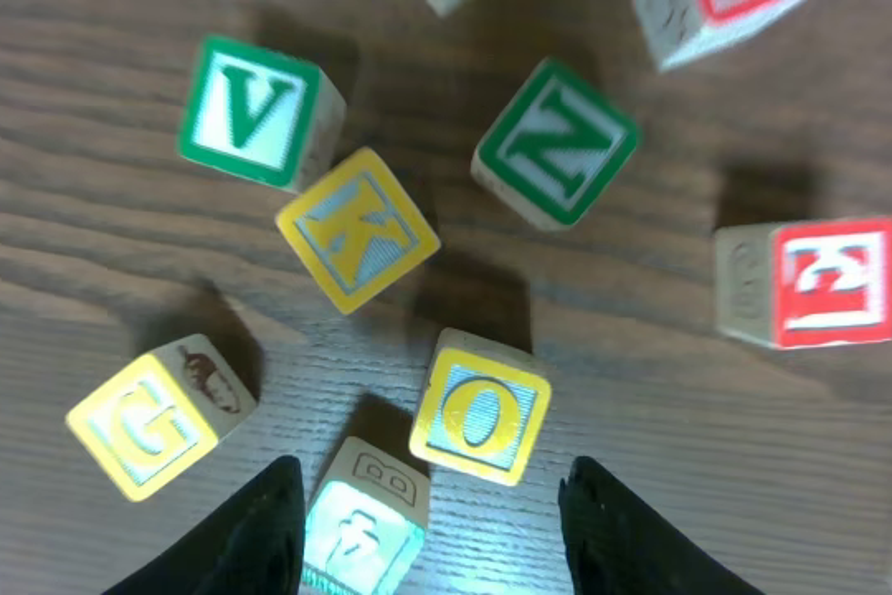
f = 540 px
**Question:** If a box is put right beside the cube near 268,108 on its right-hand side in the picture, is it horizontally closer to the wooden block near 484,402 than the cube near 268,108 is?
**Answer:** Yes

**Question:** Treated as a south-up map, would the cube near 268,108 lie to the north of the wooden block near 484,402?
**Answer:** No

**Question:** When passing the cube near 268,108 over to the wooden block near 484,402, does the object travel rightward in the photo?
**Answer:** Yes

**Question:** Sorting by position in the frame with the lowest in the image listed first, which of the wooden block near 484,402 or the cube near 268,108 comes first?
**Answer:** The wooden block

